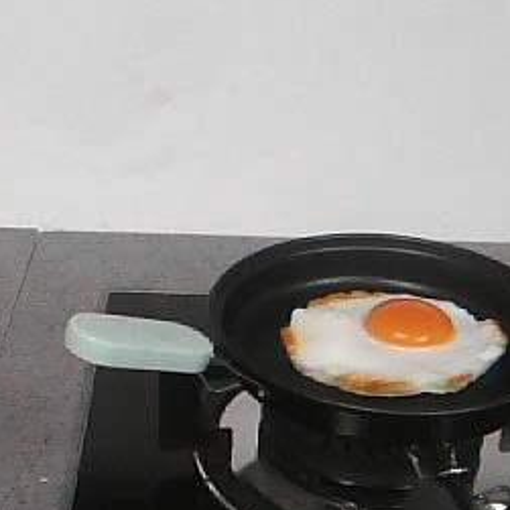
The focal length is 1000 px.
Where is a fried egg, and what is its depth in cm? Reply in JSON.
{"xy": [372, 344], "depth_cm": 47.1}
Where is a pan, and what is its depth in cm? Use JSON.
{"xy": [255, 295], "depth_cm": 51.0}
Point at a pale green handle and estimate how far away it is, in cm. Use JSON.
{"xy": [106, 340], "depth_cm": 39.0}
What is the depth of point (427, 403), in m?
0.41
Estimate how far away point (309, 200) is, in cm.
72.9
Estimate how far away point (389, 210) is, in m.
0.73
